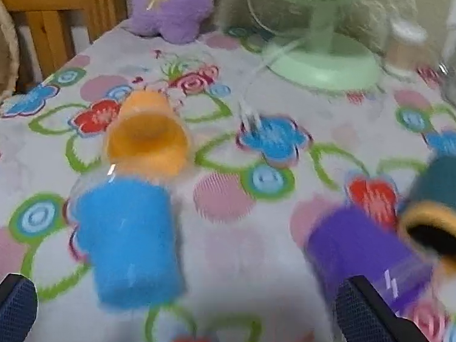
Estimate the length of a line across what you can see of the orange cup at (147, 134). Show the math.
Actual size ≈ 6.8 cm
Edges: (107, 131), (189, 138)
Size in pixels = √((189 - 107)² + (138 - 131)²) = 82 px
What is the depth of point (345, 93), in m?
0.43
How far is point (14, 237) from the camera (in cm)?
28.8
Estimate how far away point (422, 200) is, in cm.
24.0
